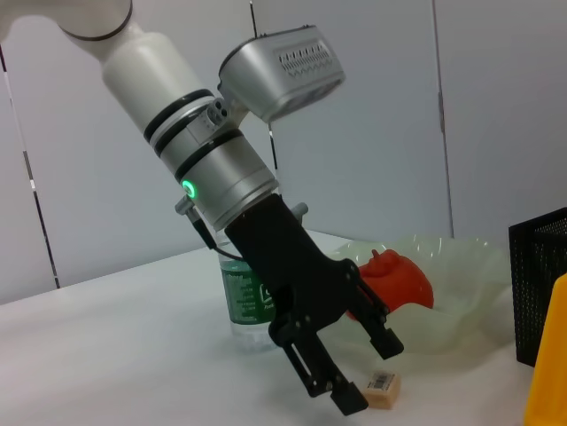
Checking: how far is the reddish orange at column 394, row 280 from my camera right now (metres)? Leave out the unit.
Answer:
0.501
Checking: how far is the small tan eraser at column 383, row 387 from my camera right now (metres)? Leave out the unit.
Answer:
0.395
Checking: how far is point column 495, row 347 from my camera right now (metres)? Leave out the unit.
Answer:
0.456
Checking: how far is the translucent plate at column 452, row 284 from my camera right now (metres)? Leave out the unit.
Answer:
0.557
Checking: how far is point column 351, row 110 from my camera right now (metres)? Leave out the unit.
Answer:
0.776
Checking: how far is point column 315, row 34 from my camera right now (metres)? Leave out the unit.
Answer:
0.336
